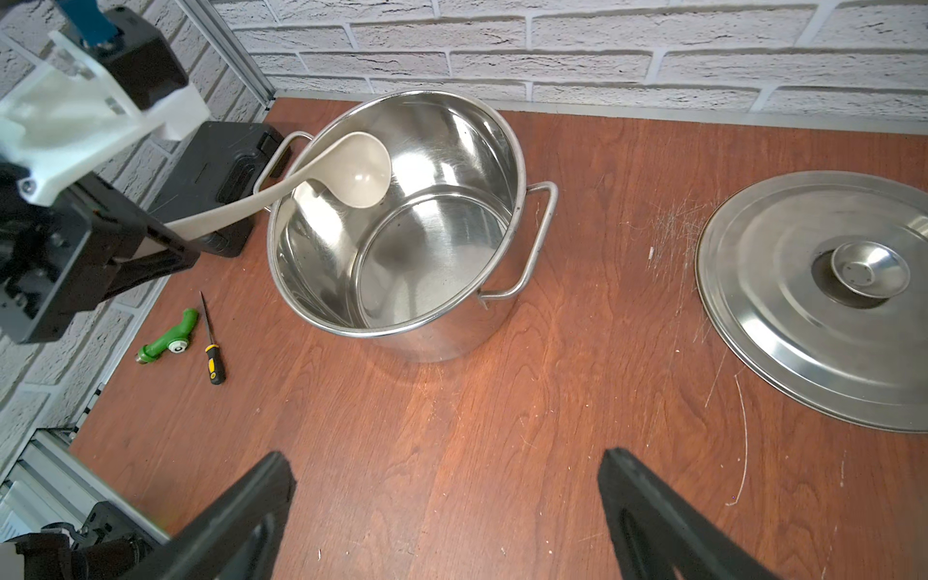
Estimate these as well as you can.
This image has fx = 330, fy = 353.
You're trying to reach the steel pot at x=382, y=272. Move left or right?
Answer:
left
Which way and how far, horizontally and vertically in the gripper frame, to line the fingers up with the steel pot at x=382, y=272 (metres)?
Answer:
0.100 left, 0.107 down
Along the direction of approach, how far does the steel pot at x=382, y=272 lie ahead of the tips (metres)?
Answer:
0.366
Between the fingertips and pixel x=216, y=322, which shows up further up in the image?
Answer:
pixel x=216, y=322
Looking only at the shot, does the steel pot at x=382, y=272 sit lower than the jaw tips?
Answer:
no
